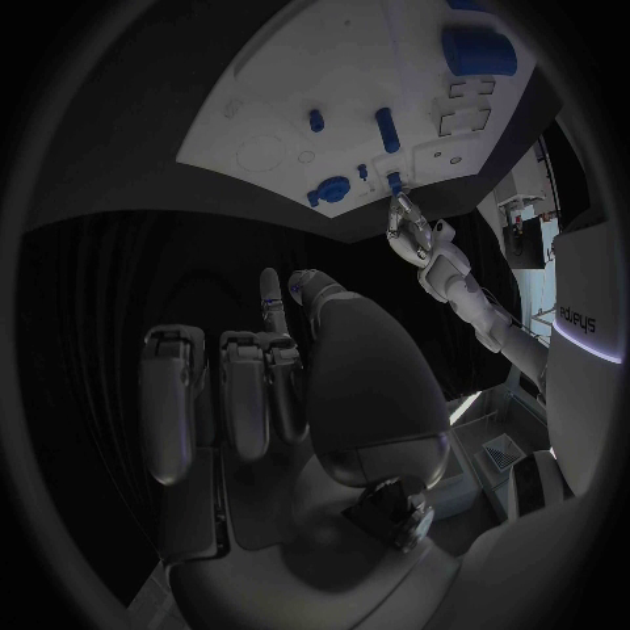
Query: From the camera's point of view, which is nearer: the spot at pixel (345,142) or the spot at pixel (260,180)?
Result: The spot at pixel (345,142).
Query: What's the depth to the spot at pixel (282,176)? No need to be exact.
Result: ~9 inches.
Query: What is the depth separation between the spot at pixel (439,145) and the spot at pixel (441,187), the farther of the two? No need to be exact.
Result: ~6 inches.
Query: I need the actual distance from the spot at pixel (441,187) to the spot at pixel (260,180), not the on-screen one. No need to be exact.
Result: ~16 inches.
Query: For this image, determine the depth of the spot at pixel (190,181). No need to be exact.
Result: ~7 inches.
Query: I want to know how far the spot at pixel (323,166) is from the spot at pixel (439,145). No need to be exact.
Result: ~7 inches.
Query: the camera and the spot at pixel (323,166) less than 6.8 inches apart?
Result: No.
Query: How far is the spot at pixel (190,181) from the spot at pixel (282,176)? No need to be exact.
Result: ~5 inches.
